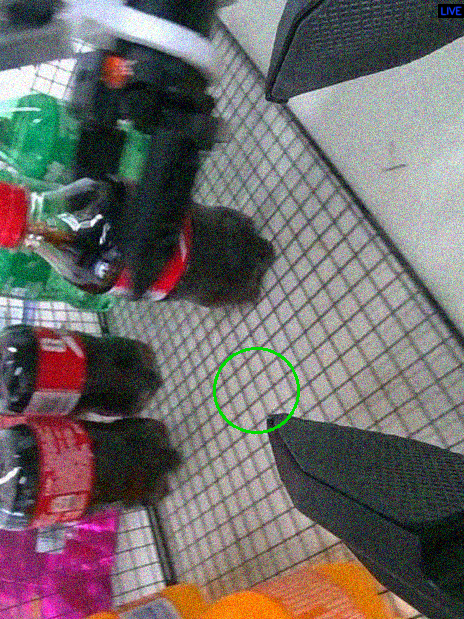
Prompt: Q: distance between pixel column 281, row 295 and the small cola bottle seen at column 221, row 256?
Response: 0.046 meters or so.

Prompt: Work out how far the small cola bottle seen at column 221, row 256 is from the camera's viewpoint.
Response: Roughly 0.260 meters.

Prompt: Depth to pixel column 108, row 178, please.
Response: 0.233 meters or so.

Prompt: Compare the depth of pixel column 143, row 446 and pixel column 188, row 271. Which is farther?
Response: I think pixel column 143, row 446.

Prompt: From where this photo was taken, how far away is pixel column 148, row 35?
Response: Pixel column 148, row 35 sits about 0.184 meters away.

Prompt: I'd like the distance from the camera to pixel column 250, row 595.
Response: Close to 0.179 meters.

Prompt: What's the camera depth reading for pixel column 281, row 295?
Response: About 0.279 meters.

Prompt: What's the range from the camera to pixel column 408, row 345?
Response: Around 0.216 meters.

